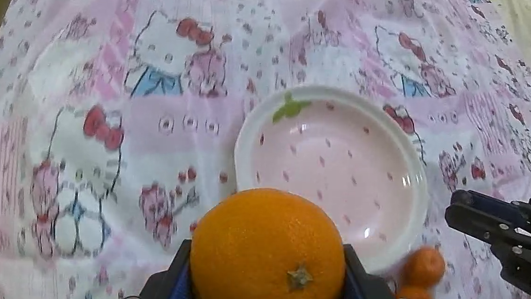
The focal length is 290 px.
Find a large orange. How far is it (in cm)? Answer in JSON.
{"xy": [268, 263], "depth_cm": 8.7}
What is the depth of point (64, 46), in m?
0.241
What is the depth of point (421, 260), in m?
0.244
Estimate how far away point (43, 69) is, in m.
0.229
